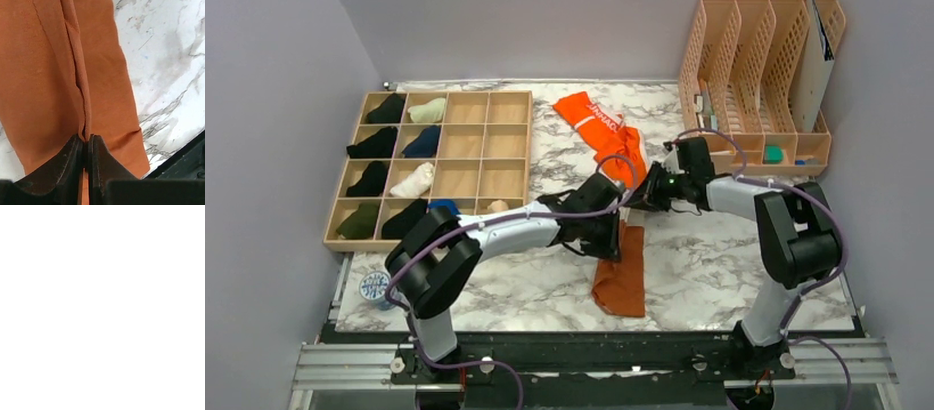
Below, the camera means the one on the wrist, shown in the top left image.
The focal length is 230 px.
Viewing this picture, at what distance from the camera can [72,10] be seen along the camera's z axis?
0.139m

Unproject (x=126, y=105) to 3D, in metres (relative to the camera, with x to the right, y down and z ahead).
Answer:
(0.021, 0.003, 0.202)

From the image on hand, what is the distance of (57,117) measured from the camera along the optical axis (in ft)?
0.513

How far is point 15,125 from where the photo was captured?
149 millimetres

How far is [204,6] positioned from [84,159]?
0.192m

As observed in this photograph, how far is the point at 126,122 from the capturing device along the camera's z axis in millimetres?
208

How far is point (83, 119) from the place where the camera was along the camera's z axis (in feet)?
0.512

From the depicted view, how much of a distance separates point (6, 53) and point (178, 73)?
167mm

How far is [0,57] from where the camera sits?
13.0 cm

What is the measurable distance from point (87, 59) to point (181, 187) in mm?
142

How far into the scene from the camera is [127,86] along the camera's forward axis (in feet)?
0.642

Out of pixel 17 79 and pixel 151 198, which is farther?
pixel 17 79

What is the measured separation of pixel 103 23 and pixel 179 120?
0.156 metres

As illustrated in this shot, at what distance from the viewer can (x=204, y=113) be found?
29.0cm

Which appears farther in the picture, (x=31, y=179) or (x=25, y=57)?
(x=25, y=57)

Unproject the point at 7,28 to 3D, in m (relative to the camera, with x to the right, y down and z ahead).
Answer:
(-0.051, -0.040, 0.125)

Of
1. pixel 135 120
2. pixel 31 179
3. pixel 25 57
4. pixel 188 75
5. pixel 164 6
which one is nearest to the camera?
pixel 31 179

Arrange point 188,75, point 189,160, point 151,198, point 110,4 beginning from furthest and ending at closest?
1. point 189,160
2. point 188,75
3. point 110,4
4. point 151,198

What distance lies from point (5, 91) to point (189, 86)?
19.1cm

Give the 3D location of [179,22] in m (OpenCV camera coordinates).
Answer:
(0.068, -0.071, 0.209)

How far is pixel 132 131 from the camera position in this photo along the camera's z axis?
0.713 ft

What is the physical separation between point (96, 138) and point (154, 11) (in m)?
0.120
